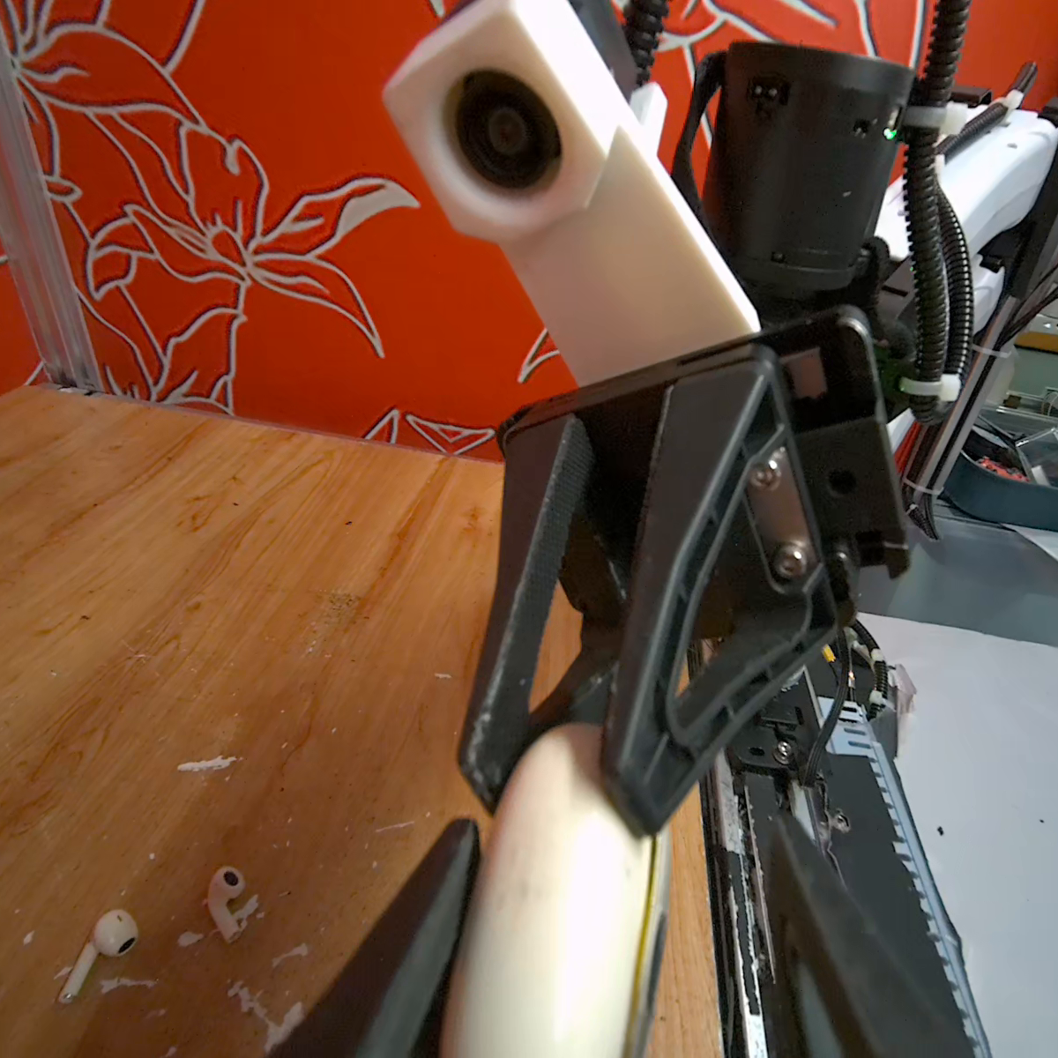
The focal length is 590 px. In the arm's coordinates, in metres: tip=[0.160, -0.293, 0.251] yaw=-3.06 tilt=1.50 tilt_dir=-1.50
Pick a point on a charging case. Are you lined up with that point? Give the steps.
Charging case: at (555, 897)
Spot straight below the gripper: (616, 847)
Error right in the picture ≈ -0.009 m
Error up in the picture ≈ -0.012 m
Picture right, in the arm's axes = (cos(yaw), sin(yaw)) = (cos(-3.06), sin(-3.06)) = (-0.997, -0.082)
Picture up, in the arm's axes = (-sin(yaw), cos(yaw)) = (0.082, -0.997)
Move = error right × picture right + error up × picture up = -0.009 × (-0.997, -0.082) + (-0.012) × (0.082, -0.997) = (0.008, 0.013) m
New position = tip + move = (0.160, -0.293) + (0.008, 0.013) = (0.168, -0.280) m
Length of the move = √(0.008² + 0.013²) = 0.015 m
Lined up (within 0.02 m)? 0.015 < 0.02, so yes
